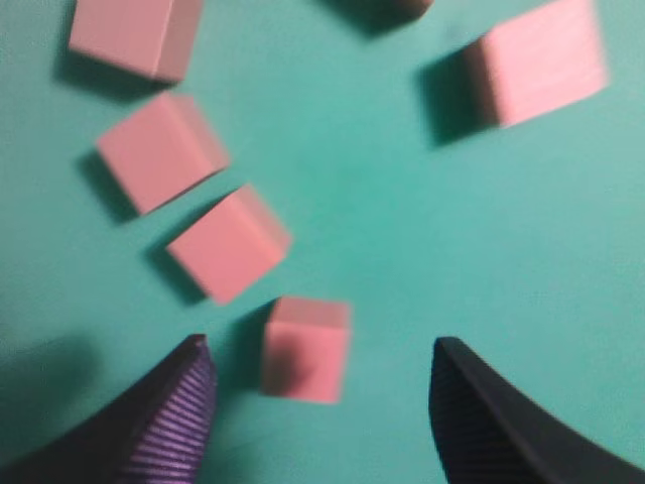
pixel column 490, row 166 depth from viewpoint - 8.2 inches
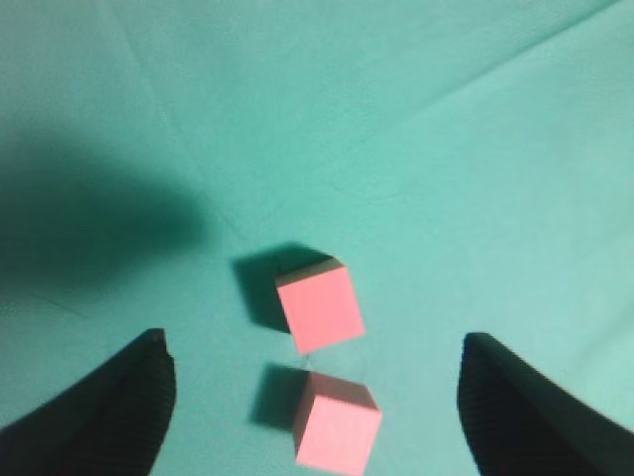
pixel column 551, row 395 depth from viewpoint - 3.4 inches
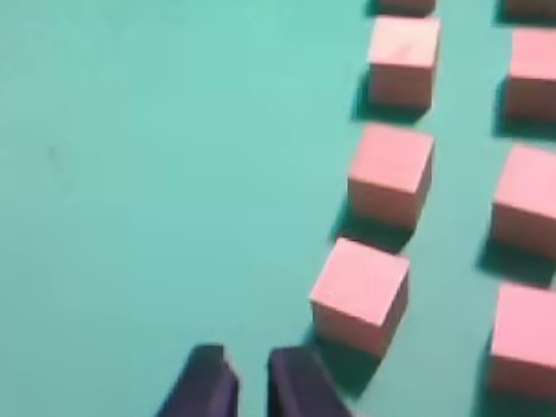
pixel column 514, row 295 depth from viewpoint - 13.4 inches
